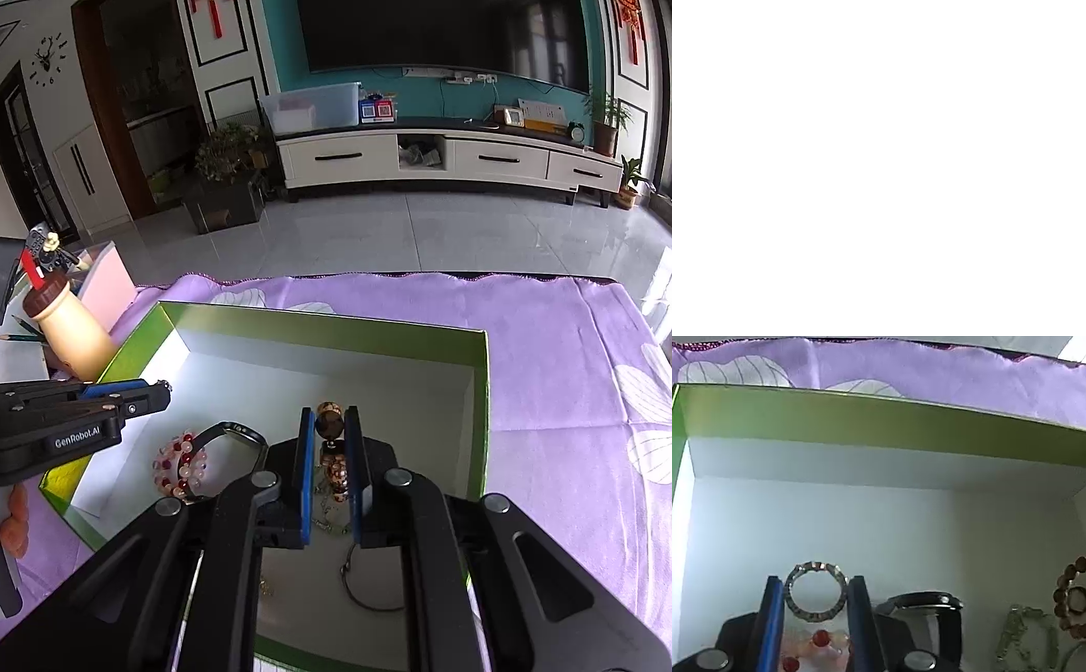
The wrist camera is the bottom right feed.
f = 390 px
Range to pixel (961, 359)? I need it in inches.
12.9 inches
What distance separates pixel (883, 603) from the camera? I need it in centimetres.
17.9 centimetres
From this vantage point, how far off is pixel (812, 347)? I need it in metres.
0.271 metres
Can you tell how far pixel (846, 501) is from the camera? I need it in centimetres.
21.5 centimetres
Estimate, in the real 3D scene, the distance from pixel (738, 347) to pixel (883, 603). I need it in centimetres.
20.8 centimetres
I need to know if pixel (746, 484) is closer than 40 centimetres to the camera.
Yes
